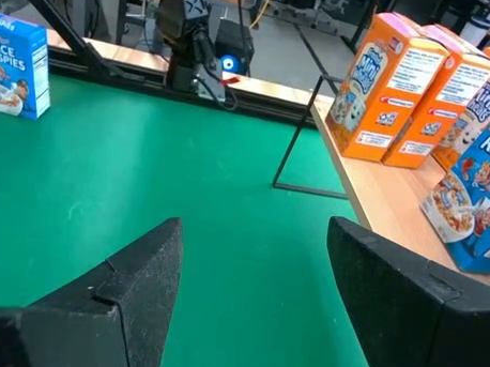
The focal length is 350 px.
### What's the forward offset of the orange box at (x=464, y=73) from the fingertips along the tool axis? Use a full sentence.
The orange box at (x=464, y=73) lies ahead of the gripper tips, along the gripper axis, by 21.3 centimeters.

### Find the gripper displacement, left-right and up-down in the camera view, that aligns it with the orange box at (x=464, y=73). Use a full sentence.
The lateral and vertical move bringing the gripper in line with the orange box at (x=464, y=73) is 18.7 centimeters right and 3.6 centimeters up.

